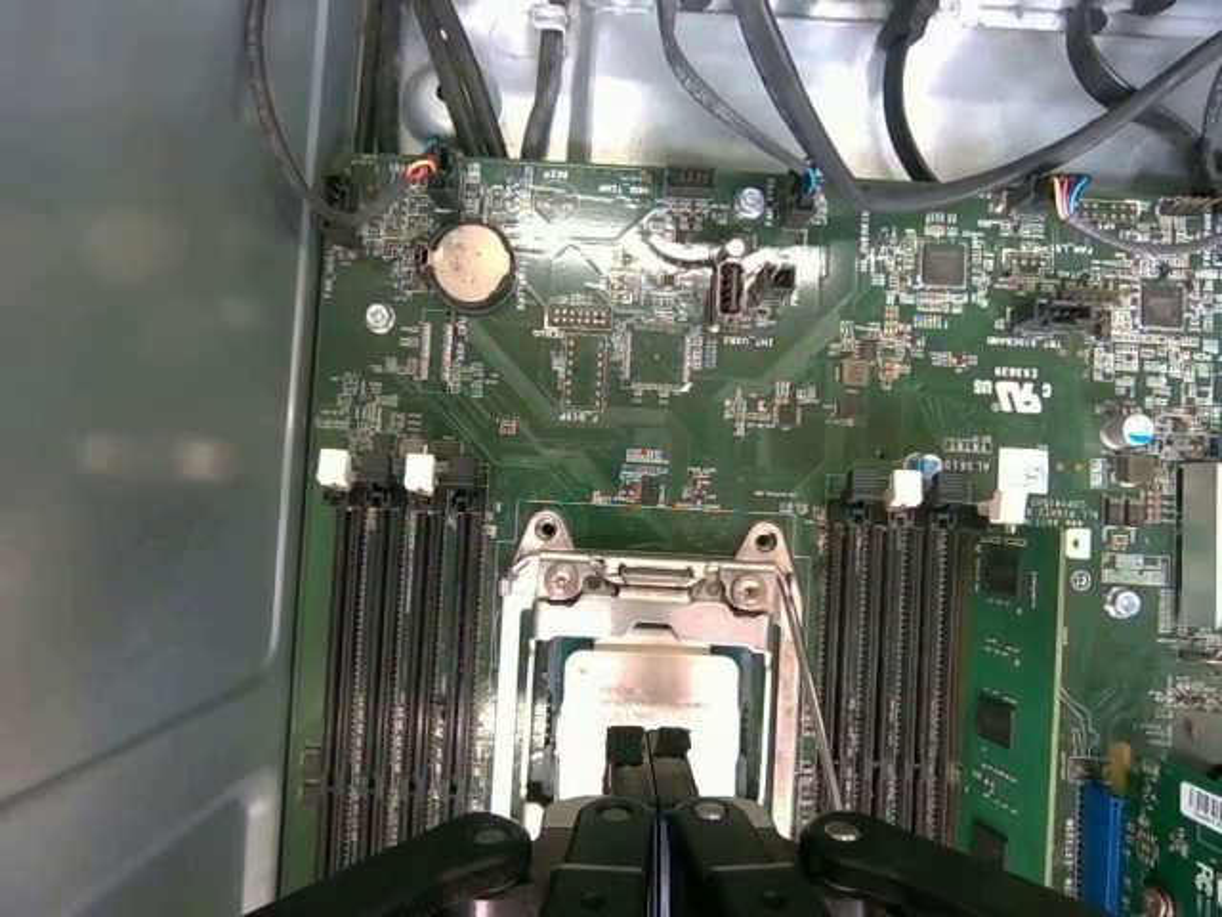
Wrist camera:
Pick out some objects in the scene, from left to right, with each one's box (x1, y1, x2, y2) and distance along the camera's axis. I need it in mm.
1. black cable: [244, 0, 411, 227]; 167 mm
2. green motherboard: [283, 159, 1222, 913]; 195 mm
3. black RAM slot: [317, 506, 363, 875]; 190 mm
4. black cable: [372, 0, 403, 155]; 213 mm
5. black RAM slot: [403, 510, 445, 837]; 190 mm
6. black cable: [411, 0, 487, 157]; 208 mm
7. black cable: [432, 0, 508, 159]; 208 mm
8. black RAM slot: [445, 512, 485, 818]; 192 mm
9. black cable: [521, 29, 565, 160]; 211 mm
10. black cable: [733, 0, 1222, 212]; 145 mm
11. black RAM slot: [817, 522, 848, 810]; 190 mm
12. black RAM slot: [855, 522, 890, 814]; 190 mm
13. black RAM slot: [873, 514, 913, 823]; 190 mm
14. black cable: [878, 0, 939, 181]; 204 mm
15. black RAM slot: [895, 525, 930, 831]; 189 mm
16. black cable: [1064, 214, 1222, 258]; 185 mm
17. black cable: [1065, 0, 1199, 178]; 187 mm
18. blue connector: [1079, 783, 1127, 915]; 184 mm

